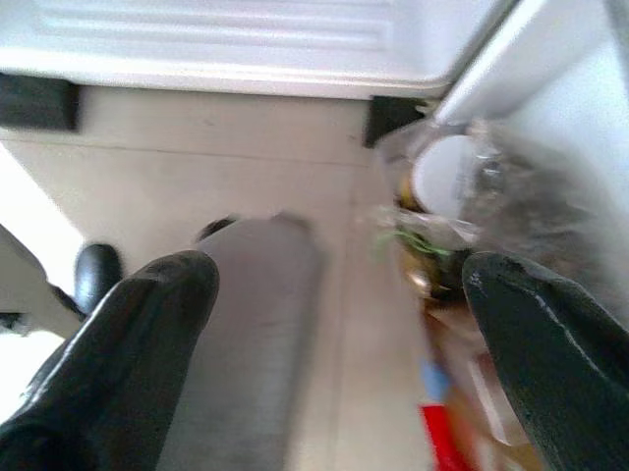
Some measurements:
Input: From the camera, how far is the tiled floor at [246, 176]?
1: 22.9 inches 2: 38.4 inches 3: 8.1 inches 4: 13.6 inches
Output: 1
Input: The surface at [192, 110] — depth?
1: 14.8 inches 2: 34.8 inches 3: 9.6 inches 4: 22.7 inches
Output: 4
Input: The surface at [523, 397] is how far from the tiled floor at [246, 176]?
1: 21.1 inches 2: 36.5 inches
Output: 1
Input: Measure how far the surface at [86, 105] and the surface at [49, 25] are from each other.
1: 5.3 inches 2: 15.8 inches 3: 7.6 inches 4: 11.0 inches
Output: 1
